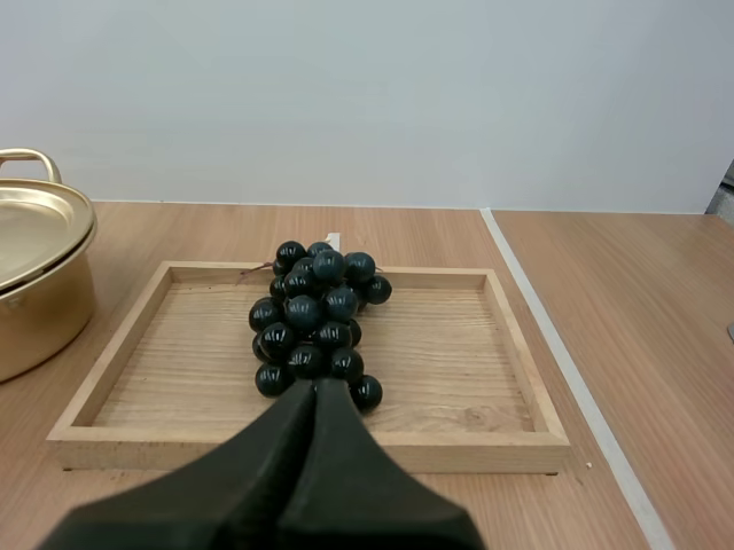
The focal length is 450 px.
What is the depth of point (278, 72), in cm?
40.7
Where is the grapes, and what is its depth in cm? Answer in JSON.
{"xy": [315, 315], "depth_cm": 25.6}
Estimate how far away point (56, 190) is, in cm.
32.9
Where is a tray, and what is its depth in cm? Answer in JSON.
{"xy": [522, 354], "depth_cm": 28.1}
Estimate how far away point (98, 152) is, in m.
0.45
